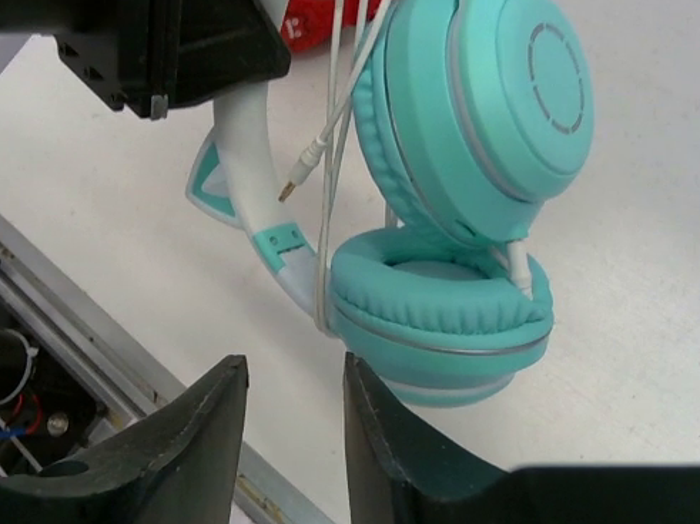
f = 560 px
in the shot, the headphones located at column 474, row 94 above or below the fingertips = above
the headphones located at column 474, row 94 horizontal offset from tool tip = 50 mm right
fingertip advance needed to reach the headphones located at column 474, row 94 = 64 mm
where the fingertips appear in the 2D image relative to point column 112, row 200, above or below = below
